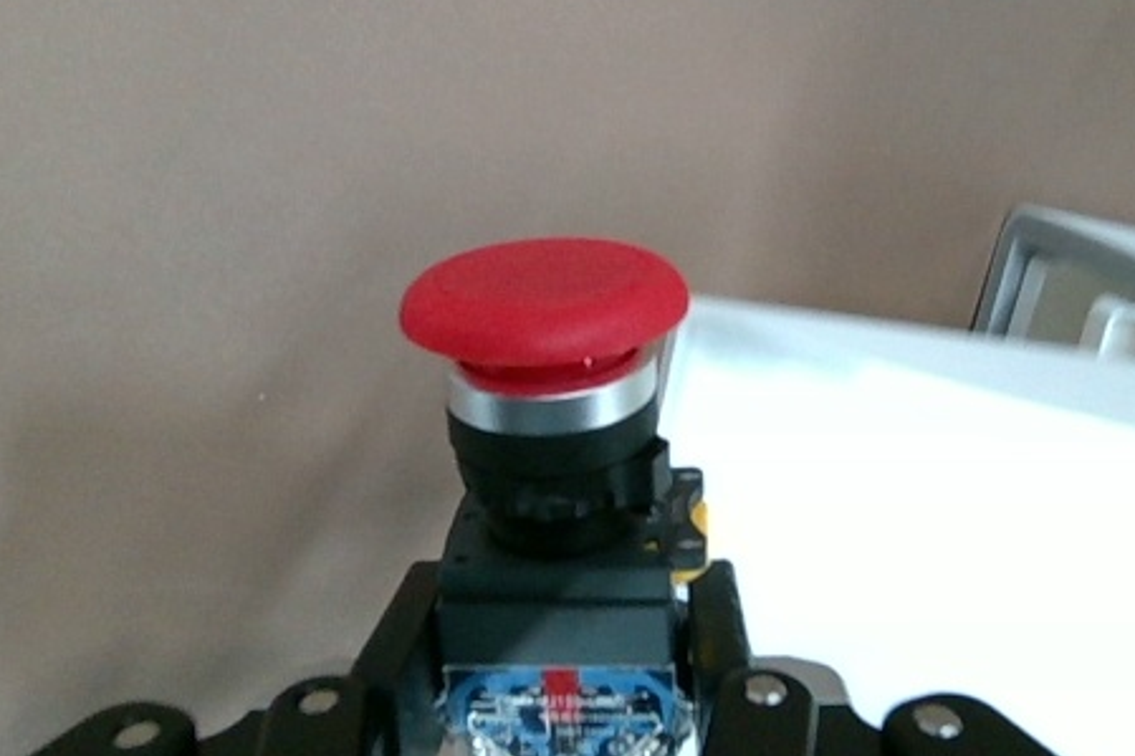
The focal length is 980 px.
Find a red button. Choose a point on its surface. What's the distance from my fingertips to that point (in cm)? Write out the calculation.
Where the fingertips would meet: pixel (568, 610), depth: about 16.4 cm
Red button: pixel (539, 314), depth: about 12.8 cm
Ahead = object depth - fingertip depth = 12.8 - 16.4 = -3.6 cm
Right of the fingertips: about -0.1 cm
Down from the fingertips: about -5.2 cm
Distance = sqrt(ahead^2 + right^2 + down^2) = sqrt((-3.6)^2 + (-0.1)^2 + (-5.2)^2) = 6.3 cm
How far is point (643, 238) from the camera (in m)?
0.37
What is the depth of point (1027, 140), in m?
0.37
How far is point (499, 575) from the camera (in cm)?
13.5
